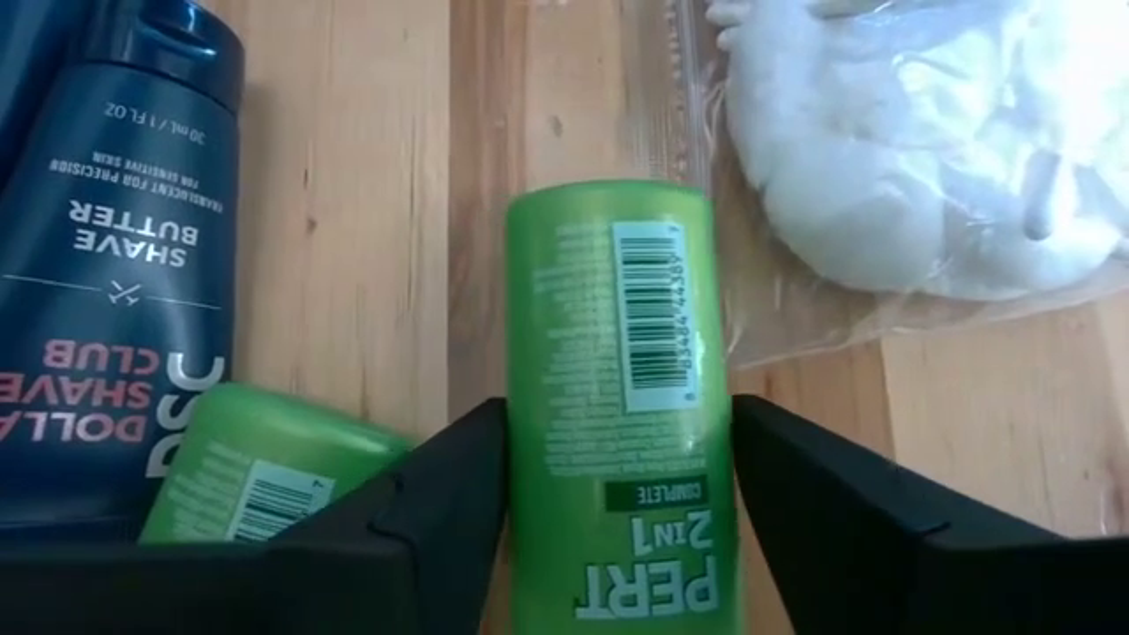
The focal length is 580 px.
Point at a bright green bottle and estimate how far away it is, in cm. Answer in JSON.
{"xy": [607, 336], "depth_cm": 8.8}
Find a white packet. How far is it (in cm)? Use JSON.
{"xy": [900, 143], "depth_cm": 9.7}
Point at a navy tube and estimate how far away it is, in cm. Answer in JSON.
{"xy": [106, 265], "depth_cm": 9.8}
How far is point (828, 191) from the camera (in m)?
0.101
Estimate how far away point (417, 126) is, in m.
0.128
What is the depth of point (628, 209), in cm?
9.1
